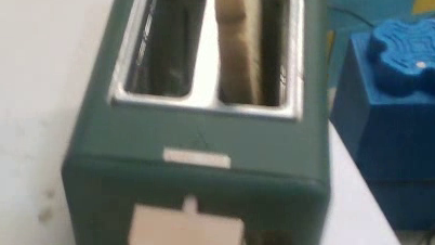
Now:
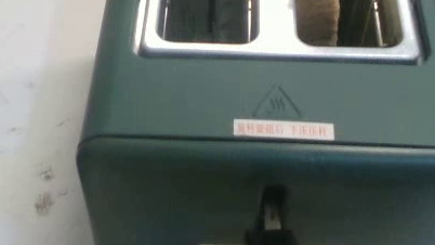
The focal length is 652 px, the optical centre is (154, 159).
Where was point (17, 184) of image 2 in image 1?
[26, 200]
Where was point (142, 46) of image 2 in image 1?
[113, 96]
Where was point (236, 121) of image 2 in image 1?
[166, 150]
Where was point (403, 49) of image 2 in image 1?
[287, 108]
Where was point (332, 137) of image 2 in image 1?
[228, 165]
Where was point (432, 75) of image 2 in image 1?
[303, 128]
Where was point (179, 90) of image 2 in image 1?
[132, 128]
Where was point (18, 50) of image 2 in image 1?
[37, 94]
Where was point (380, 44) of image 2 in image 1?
[281, 106]
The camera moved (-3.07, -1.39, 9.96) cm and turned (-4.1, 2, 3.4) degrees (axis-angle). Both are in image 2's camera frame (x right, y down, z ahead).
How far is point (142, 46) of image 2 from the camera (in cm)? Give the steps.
In image 1: (113, 96)
Lens distortion: small
With the camera's turn undone = (113, 96) rotated by (4.1, -2, -3.4) degrees = (84, 52)
Parallax in x = 84 - 142 = -58 px
Pixels from centre = 84 - 154 = -70 px
Depth = (focal length * move right - pixels from centre * move ahead) / parallax = (652 * (-3.07) - (-70) * 9.96) / (-58) = (-2001.64 - (-697.2)) / (-58) = -1304.44 / (-58) = 22.5 cm
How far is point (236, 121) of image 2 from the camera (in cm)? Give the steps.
In image 1: (166, 150)
Lens distortion: small
With the camera's turn undone = (166, 150) rotated by (4.1, -2, -3.4) degrees = (141, 103)
Parallax in x = 141 - 236 = -95 px
Pixels from centre = 141 - 154 = -13 px
Depth = (focal length * move right - pixels from centre * move ahead) / parallax = (652 * (-3.07) - (-13) * 9.96) / (-95) = (-2001.64 - (-129.48)) / (-95) = -1872.16 / (-95) = 19.7 cm
